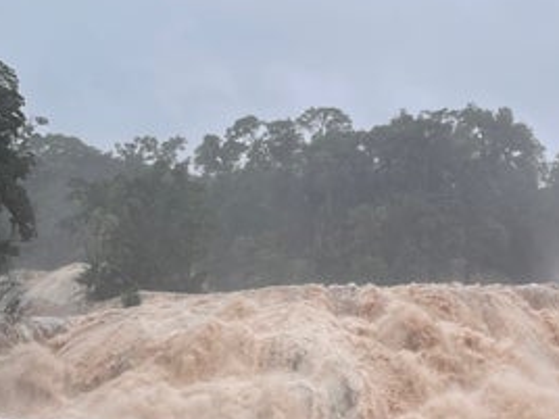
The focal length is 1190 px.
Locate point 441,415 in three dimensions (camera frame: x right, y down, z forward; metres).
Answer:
(2.16, 2.75, 15.80)

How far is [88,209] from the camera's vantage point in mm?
45165

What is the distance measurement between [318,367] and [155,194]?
26.2m

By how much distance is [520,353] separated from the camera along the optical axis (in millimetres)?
17724

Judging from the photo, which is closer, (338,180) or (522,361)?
(522,361)

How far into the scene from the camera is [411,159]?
5056 centimetres

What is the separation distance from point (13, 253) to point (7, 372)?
620 centimetres

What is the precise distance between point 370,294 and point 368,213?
1097 inches

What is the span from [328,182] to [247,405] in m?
37.1

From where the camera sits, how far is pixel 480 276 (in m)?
45.1

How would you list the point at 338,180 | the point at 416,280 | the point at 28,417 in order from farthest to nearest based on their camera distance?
the point at 338,180 > the point at 416,280 > the point at 28,417

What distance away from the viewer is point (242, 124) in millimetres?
59229

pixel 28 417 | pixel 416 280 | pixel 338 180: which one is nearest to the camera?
pixel 28 417

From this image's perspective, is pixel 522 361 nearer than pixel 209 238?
Yes

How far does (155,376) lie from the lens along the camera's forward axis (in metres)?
16.1

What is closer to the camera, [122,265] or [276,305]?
[276,305]

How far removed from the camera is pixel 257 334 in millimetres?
16742

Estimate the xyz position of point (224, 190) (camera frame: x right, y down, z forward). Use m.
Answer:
(-2.54, -0.87, 55.18)

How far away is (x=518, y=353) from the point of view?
17664 millimetres

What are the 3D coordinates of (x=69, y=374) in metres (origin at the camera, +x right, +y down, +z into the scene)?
(-2.96, 2.33, 17.08)

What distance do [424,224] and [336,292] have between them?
26923 millimetres

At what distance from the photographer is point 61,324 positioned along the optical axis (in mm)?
19628

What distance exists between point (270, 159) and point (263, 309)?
39.6 m
